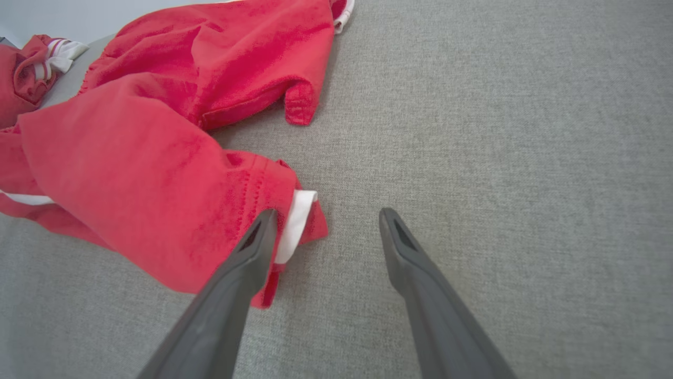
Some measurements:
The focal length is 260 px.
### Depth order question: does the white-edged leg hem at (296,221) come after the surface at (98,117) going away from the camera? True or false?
False.

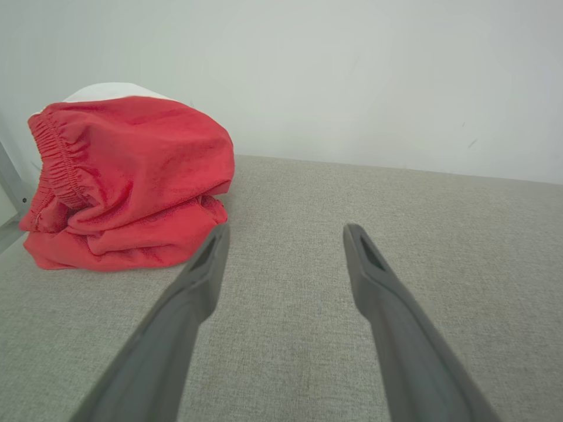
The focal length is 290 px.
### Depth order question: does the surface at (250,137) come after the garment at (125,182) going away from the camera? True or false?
True.

